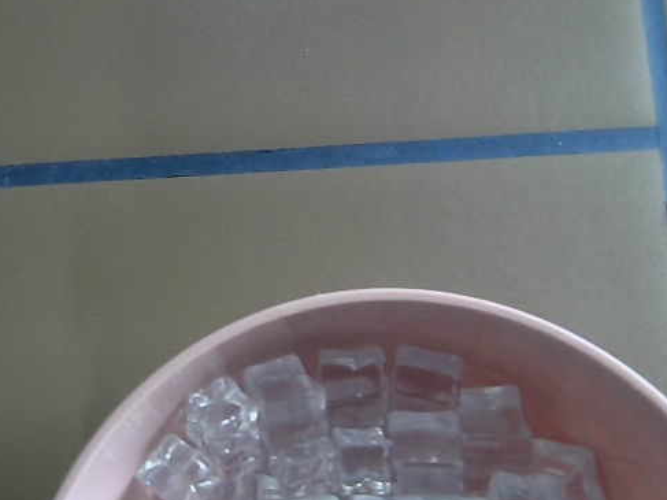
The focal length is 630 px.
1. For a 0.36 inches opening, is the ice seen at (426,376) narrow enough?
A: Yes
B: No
B: No
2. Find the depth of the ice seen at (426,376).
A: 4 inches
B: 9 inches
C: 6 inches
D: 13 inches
B: 9 inches
